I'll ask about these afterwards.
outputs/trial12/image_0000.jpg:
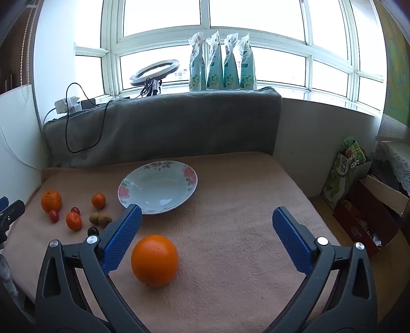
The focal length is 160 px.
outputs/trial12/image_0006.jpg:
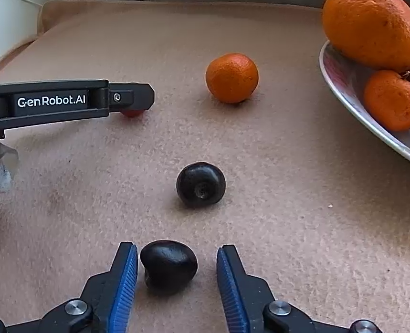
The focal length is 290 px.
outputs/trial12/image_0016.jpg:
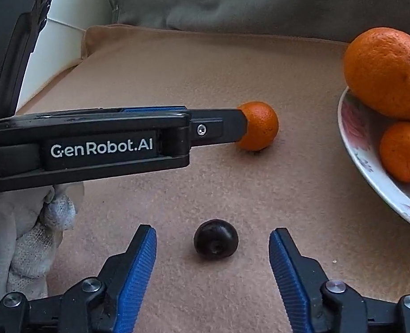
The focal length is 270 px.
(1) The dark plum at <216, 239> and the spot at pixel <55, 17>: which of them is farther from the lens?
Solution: The spot at pixel <55, 17>.
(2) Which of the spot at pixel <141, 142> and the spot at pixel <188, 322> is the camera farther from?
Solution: The spot at pixel <188, 322>.
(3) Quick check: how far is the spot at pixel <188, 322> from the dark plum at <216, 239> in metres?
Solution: Approx. 0.048 meters.
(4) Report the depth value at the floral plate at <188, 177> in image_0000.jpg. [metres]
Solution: Approx. 0.352 meters.
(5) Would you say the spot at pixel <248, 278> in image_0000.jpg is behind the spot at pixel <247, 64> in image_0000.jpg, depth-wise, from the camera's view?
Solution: No.
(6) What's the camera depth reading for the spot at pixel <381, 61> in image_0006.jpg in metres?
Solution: Approx. 0.151 meters.
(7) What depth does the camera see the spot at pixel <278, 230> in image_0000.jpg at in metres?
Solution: Approx. 0.092 meters.
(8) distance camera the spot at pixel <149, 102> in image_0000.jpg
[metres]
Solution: Approx. 0.361 meters.
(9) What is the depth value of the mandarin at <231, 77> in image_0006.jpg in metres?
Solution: Approx. 0.186 meters.
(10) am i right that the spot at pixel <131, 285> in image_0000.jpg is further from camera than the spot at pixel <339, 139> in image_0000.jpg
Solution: No.
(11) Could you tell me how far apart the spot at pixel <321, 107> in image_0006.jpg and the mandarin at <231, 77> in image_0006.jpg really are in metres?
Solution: Approx. 0.066 meters.
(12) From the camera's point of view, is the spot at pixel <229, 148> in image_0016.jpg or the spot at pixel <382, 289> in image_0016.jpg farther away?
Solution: The spot at pixel <229, 148> in image_0016.jpg.
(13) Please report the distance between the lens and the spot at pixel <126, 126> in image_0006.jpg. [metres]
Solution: Approx. 0.204 meters.
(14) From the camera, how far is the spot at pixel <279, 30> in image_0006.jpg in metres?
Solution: Approx. 0.268 meters.
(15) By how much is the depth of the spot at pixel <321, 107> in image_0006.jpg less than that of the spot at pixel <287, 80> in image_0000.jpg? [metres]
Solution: 0.870 meters.
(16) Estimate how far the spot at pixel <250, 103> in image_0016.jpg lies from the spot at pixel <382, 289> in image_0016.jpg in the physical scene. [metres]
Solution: Approx. 0.149 meters.
